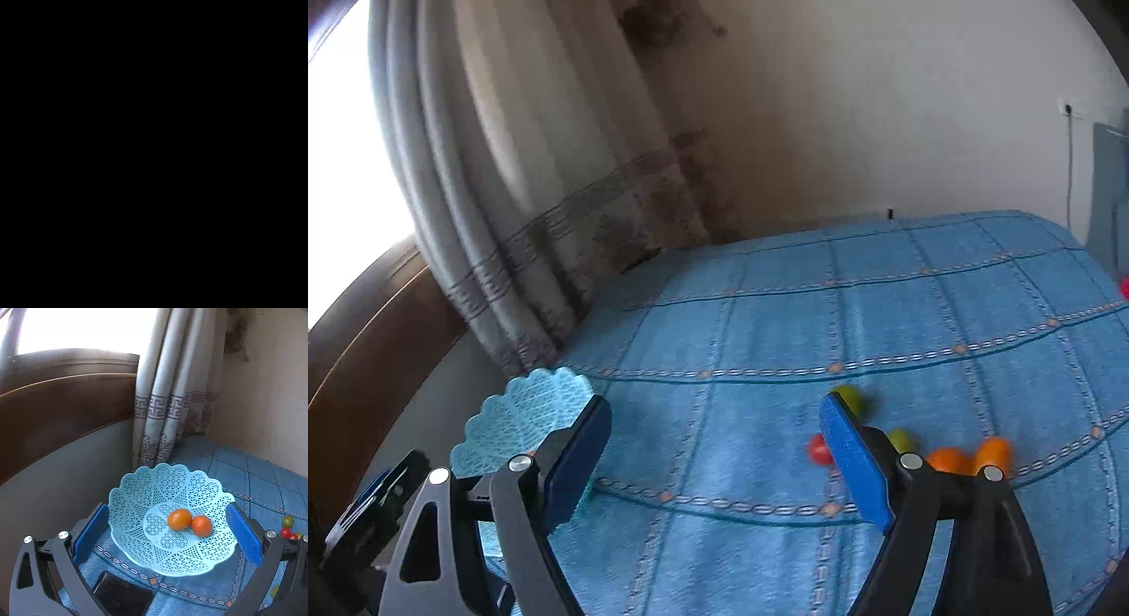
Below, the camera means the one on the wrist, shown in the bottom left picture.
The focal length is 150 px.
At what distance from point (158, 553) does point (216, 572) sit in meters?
0.100

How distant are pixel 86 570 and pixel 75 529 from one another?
5.98 inches

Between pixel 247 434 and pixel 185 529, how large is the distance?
1081 mm

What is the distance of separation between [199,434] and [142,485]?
0.424m

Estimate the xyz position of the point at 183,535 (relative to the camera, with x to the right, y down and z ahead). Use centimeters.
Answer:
(4.8, 12.5, 22.2)

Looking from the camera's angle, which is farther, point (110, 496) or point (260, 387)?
point (260, 387)

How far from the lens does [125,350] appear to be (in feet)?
1.103

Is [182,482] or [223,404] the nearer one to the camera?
[182,482]

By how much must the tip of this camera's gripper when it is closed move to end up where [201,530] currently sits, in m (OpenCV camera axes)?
(0.061, 0.072, 0.074)

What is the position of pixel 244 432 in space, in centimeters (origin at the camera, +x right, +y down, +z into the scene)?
(72.1, -24.5, 99.3)

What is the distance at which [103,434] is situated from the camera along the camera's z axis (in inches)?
11.54

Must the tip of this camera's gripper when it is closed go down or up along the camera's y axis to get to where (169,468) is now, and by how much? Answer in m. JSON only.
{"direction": "up", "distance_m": 0.023}

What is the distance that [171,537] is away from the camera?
8.57 inches

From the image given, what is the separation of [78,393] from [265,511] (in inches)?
18.39

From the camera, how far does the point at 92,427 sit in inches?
10.30

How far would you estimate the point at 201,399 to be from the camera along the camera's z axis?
0.552 meters

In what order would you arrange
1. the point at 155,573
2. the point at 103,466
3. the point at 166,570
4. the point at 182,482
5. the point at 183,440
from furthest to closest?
1. the point at 183,440
2. the point at 103,466
3. the point at 182,482
4. the point at 155,573
5. the point at 166,570

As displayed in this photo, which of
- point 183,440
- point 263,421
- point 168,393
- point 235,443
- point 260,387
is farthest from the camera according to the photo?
point 235,443

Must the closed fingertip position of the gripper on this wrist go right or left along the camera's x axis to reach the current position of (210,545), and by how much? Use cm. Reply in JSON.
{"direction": "right", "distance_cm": 7.6}

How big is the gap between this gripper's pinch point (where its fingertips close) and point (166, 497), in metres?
0.162

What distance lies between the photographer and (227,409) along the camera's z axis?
98.6cm

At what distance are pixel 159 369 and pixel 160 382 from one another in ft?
0.087

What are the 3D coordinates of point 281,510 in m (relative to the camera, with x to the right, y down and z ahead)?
(0.341, 0.131, 0.264)

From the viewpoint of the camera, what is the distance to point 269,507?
0.902 feet

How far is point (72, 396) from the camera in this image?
0.196 metres

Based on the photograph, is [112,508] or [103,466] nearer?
[112,508]

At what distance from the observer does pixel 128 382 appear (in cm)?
29.1
